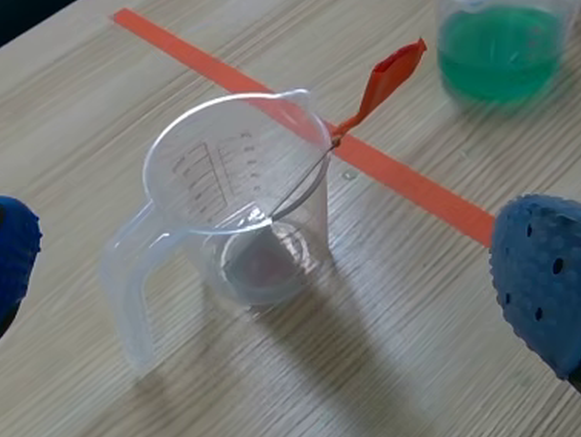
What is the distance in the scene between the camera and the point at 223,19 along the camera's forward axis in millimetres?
519

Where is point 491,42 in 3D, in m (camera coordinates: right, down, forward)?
(0.116, -0.103, 0.364)

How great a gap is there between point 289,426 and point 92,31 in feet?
1.366

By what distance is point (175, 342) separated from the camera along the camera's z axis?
0.326 metres

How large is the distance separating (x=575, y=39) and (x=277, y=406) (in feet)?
1.052

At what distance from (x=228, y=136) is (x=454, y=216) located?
0.134 metres

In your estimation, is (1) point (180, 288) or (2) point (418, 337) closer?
(2) point (418, 337)

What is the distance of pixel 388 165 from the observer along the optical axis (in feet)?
1.255

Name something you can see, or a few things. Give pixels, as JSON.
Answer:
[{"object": "red handle", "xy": [385, 83]}]

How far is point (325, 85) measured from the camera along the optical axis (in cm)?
44.1

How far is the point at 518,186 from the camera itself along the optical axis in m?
0.358

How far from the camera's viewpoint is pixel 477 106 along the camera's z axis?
40.3 cm

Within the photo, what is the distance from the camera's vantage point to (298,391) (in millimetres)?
299

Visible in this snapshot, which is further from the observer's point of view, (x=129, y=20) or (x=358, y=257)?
(x=129, y=20)

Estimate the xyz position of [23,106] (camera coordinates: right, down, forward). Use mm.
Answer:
(-226, -95, 488)

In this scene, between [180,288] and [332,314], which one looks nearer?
[332,314]

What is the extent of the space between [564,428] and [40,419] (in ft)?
0.820

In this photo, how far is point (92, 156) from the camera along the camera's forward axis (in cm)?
43.3
